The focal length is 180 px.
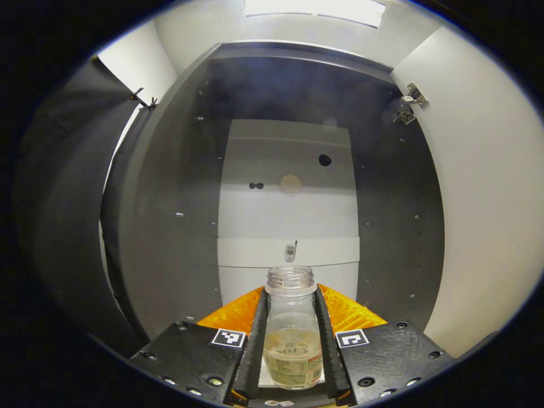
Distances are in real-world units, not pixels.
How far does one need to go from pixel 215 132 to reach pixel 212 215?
7.35 inches

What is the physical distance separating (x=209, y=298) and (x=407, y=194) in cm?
41.4

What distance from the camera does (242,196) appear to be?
0.41 metres

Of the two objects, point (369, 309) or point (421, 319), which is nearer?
point (421, 319)

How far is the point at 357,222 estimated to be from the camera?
1.330 ft

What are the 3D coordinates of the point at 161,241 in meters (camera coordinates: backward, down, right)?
(-0.166, 0.044, -0.120)

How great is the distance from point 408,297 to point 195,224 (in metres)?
0.37

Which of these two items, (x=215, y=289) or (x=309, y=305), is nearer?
(x=309, y=305)

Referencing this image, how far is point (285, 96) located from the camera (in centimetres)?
33.6

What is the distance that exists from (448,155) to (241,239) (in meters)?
0.41

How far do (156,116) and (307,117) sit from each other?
15.66 inches

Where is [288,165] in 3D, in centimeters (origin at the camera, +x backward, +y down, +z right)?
(-42.5, -10.6, 3.7)

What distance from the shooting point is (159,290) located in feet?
0.46

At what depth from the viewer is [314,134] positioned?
0.45 meters

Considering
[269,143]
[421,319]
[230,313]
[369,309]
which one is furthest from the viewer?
[269,143]

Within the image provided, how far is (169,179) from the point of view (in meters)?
0.18

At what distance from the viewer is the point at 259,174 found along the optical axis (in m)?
0.42

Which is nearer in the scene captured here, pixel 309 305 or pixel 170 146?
pixel 309 305

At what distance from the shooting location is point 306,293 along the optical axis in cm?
10.5

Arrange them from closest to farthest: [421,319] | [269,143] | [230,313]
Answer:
[230,313] → [421,319] → [269,143]

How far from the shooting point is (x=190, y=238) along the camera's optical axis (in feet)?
0.80

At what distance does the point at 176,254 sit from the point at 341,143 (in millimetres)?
472

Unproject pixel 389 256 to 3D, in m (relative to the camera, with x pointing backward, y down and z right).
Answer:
(-0.277, 0.114, 0.217)
